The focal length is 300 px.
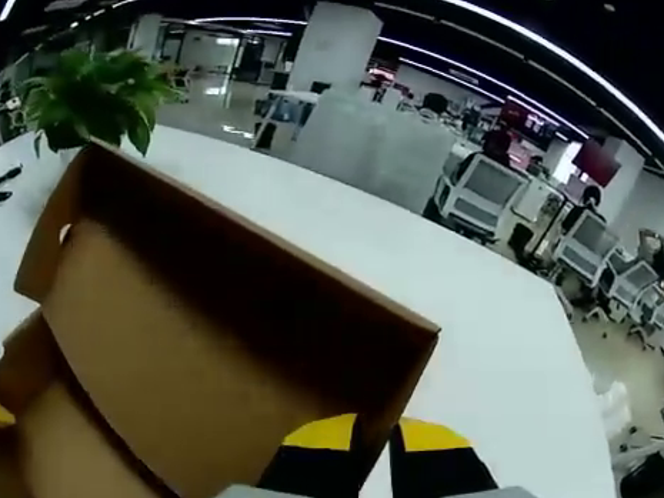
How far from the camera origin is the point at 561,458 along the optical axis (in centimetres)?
25.8

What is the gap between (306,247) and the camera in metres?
0.534

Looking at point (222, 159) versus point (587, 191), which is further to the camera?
point (587, 191)

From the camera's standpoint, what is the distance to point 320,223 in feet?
2.043

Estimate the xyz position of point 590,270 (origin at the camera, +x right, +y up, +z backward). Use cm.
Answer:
(225.9, -11.8, -192.5)

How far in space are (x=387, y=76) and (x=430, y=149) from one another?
15.798ft

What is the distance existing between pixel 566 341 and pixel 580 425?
243 mm

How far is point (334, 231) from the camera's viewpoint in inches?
23.86

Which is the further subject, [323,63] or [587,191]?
[323,63]

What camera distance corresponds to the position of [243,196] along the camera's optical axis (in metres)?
0.637

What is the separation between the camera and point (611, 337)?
7.112 ft

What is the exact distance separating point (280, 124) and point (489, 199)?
245.2 cm

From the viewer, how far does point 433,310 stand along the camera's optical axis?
0.479 meters

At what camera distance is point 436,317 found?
0.465 meters

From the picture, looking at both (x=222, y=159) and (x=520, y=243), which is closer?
(x=222, y=159)

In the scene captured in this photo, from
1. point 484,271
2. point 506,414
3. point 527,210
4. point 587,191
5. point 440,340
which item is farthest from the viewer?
point 527,210

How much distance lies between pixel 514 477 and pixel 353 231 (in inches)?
20.88

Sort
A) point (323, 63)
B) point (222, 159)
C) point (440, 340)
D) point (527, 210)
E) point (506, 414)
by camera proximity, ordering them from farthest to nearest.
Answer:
1. point (323, 63)
2. point (527, 210)
3. point (222, 159)
4. point (440, 340)
5. point (506, 414)

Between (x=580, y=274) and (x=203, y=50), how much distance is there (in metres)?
7.046

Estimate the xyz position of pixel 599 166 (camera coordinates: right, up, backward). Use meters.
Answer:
(2.649, 0.959, -2.071)

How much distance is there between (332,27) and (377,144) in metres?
4.872

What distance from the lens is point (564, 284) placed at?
103.00 inches

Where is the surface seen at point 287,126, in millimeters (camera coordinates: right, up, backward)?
(-533, 1433, -3279)
